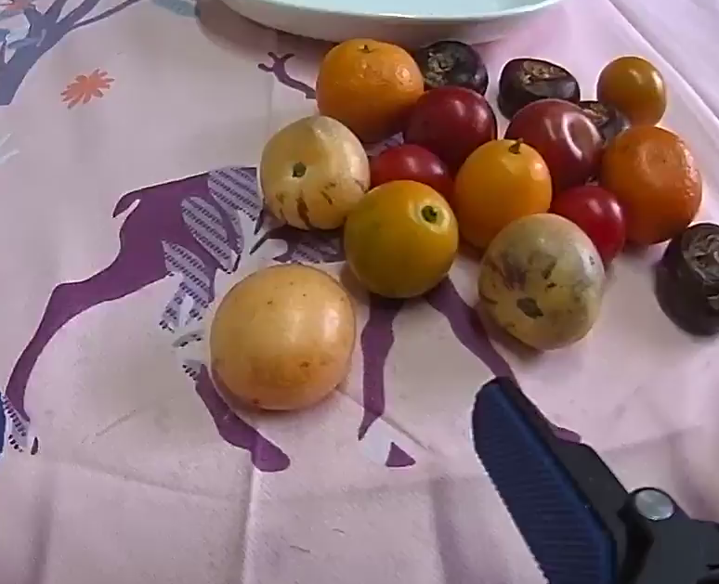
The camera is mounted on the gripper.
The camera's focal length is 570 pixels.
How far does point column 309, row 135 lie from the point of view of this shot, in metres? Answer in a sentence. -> The camera is separated from point column 309, row 135 by 0.20 m.
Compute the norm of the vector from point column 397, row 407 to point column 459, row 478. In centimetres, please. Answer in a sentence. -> The distance of point column 397, row 407 from point column 459, row 478 is about 3 cm.
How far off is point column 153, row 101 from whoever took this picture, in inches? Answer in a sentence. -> Point column 153, row 101 has a depth from the camera of 11 in.
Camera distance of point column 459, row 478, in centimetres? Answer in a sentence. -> The depth of point column 459, row 478 is 15 cm.
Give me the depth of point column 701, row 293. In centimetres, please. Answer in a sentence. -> The depth of point column 701, row 293 is 18 cm.
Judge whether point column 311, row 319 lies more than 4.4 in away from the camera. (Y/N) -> Y
